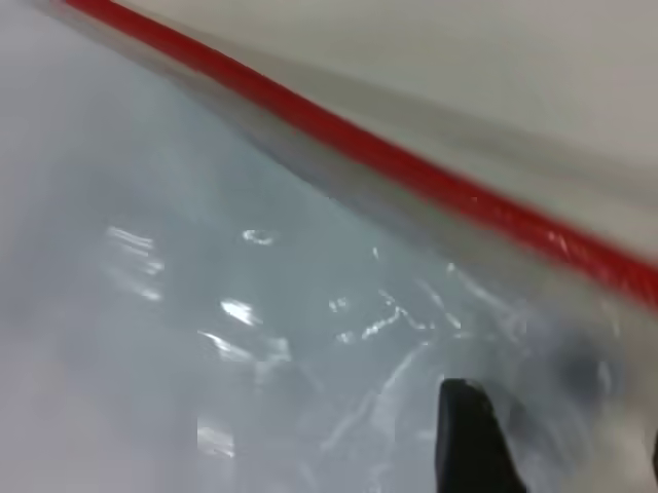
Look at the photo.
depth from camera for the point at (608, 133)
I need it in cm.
16.2

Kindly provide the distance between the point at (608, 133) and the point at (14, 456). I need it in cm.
20.7

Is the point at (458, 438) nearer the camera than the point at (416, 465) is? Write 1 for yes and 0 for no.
1

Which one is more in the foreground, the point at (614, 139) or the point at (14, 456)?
point at (614, 139)

